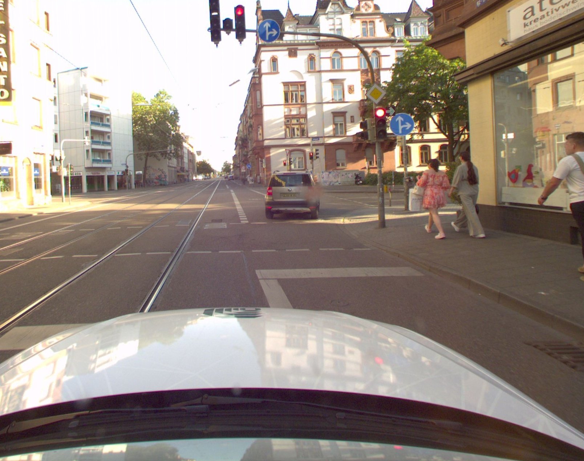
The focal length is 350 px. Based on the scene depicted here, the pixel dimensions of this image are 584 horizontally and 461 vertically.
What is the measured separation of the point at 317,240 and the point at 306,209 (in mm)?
3168

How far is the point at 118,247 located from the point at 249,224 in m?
4.43

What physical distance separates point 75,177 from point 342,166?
40.5 m

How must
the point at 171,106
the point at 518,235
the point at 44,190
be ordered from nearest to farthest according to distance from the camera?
the point at 518,235 < the point at 44,190 < the point at 171,106

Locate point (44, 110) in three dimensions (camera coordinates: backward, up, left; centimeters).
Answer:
(-2062, 795, 1689)

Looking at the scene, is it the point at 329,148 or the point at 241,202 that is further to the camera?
the point at 329,148

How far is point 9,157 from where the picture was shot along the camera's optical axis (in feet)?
58.2

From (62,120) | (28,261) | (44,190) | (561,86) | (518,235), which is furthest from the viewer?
(62,120)

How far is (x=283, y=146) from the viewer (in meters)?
41.6

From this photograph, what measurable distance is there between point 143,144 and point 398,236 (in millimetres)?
62290

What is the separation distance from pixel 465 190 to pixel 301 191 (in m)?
4.96

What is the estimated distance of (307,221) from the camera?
1169cm

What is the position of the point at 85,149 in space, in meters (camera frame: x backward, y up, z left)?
(-45.91, 11.35, 30.03)

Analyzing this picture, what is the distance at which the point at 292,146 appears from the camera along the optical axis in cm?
4176

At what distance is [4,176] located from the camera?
18189mm

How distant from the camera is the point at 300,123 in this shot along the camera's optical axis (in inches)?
1643

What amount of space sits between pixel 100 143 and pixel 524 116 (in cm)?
5284

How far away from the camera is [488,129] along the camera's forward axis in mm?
8044

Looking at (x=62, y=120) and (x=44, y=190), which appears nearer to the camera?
(x=44, y=190)

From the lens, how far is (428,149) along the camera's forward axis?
4574 cm

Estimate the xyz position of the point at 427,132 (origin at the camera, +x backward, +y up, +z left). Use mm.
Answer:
(-44676, 11818, -15889)

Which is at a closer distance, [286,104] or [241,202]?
[241,202]

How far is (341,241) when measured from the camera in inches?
336
